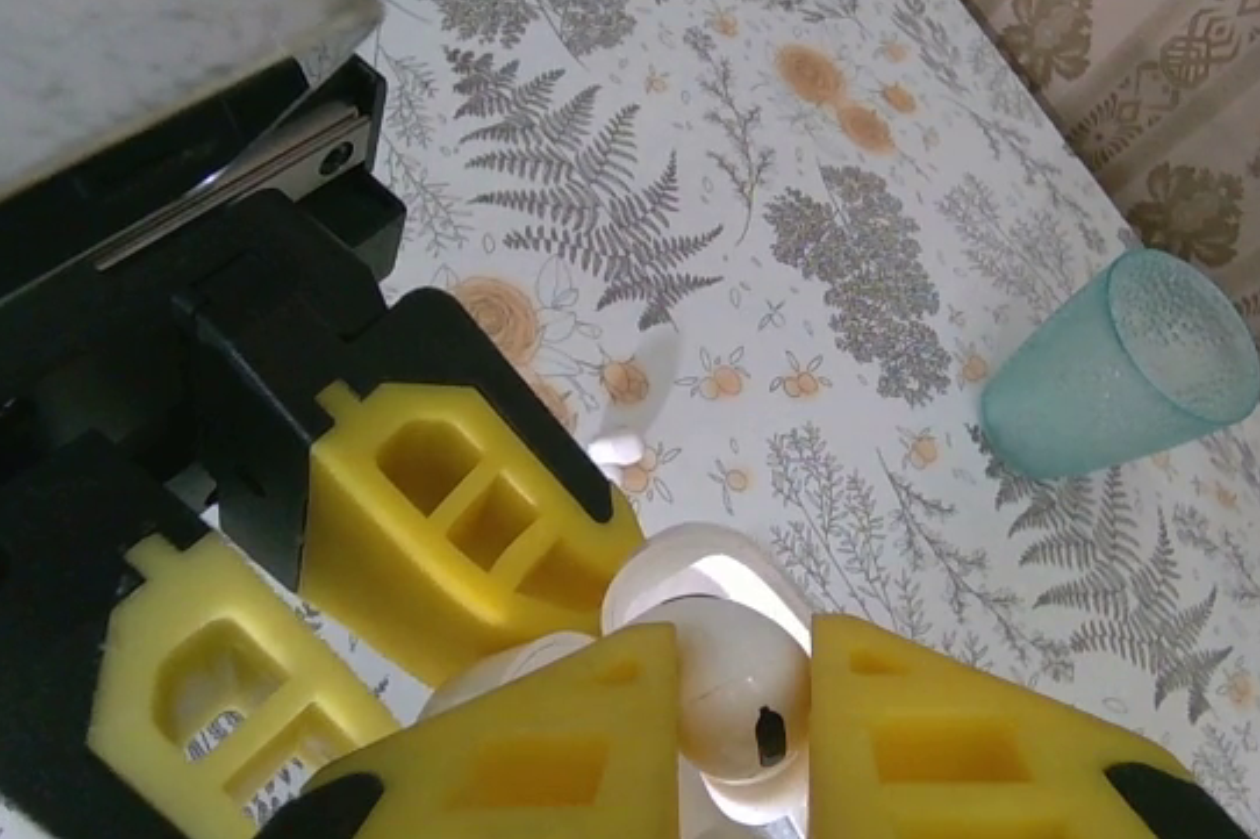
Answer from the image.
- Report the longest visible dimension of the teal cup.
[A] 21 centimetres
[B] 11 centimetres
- [B]
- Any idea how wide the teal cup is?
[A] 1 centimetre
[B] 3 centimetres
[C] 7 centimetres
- [C]
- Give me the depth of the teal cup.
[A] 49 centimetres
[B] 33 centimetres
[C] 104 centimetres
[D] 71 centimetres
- [B]
